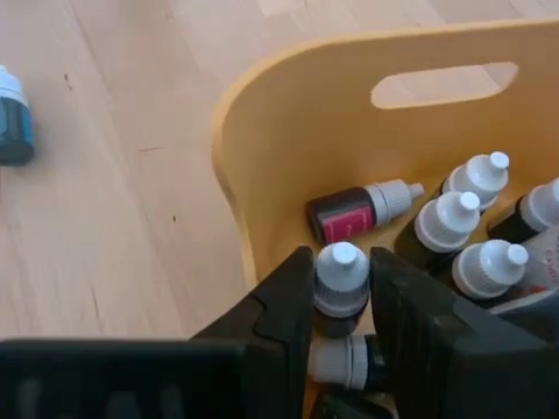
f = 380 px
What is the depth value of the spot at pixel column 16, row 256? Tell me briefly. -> 15.4 centimetres.
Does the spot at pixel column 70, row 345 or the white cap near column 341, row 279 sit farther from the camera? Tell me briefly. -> Looks like the white cap near column 341, row 279.
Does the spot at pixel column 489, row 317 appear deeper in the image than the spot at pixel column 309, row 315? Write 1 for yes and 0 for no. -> 0
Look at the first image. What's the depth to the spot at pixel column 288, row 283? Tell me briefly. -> I'd say 8.1 centimetres.
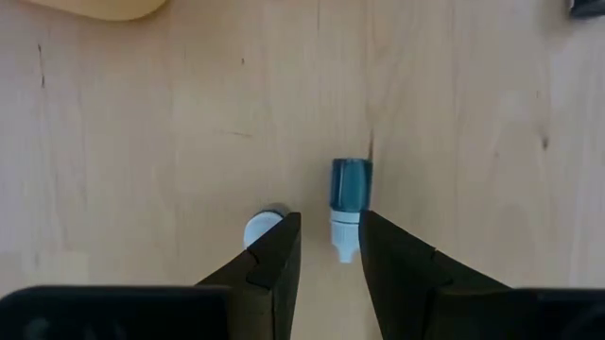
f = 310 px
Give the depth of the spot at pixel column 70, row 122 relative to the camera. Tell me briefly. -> It's 15.0 centimetres away.
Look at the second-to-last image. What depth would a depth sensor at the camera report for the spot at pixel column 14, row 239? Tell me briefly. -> Around 15.7 centimetres.
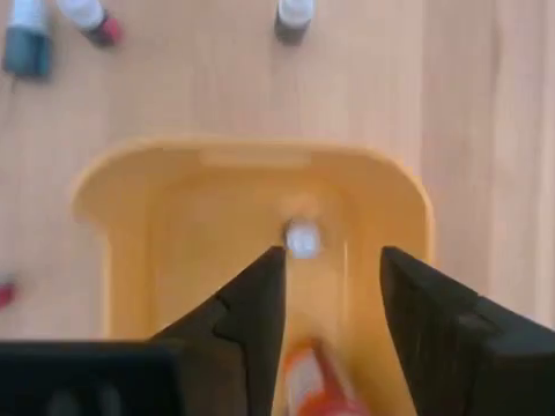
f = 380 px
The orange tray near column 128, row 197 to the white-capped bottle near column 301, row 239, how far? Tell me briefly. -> Best guess: 8.5 centimetres.
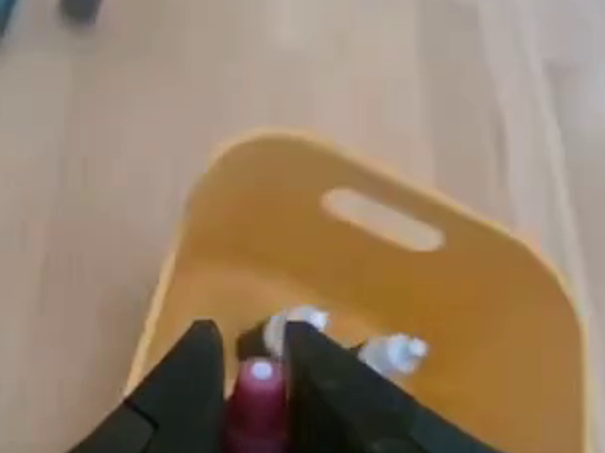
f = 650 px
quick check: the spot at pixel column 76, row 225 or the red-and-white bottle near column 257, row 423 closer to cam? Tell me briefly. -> The red-and-white bottle near column 257, row 423 is closer.
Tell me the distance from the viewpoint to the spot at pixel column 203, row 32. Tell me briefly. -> Looks like 32.4 centimetres.
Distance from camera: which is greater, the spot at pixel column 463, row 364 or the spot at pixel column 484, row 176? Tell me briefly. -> Probably the spot at pixel column 484, row 176.
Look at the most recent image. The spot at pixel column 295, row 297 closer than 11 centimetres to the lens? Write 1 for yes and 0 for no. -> 0
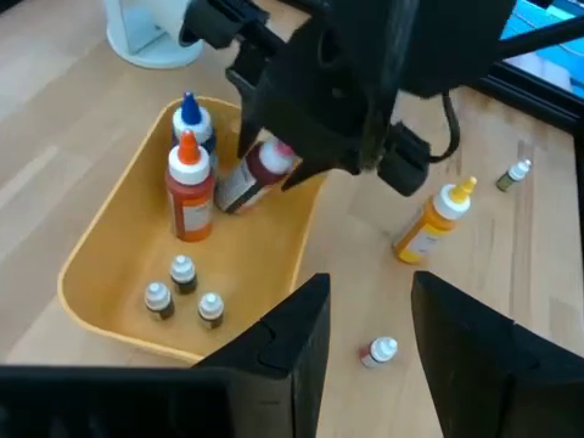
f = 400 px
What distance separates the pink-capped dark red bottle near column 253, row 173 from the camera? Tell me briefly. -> It's roughly 31.5 centimetres from the lens.
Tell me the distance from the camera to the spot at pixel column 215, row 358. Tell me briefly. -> It's 6.4 centimetres away.
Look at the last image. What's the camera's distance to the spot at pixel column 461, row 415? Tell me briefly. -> Maybe 7.0 centimetres.
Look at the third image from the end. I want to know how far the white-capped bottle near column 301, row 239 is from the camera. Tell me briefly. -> About 19.4 centimetres from the camera.
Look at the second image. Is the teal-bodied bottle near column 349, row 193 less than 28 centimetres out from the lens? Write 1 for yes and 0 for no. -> 1
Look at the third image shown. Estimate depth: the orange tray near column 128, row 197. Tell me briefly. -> Estimated at 17.5 centimetres.
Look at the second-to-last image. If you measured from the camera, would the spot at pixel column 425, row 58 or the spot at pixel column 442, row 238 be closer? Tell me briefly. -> Closer: the spot at pixel column 442, row 238
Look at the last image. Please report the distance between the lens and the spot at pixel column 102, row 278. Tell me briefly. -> 28.4 centimetres or so.
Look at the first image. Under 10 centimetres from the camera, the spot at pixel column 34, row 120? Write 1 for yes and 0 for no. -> 0
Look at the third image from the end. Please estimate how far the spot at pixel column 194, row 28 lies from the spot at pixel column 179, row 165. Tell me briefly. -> roughly 9.9 centimetres
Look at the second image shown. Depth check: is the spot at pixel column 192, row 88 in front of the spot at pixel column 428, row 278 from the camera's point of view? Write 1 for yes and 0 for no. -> 0
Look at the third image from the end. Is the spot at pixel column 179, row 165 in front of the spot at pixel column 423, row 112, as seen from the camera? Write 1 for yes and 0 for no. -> 1
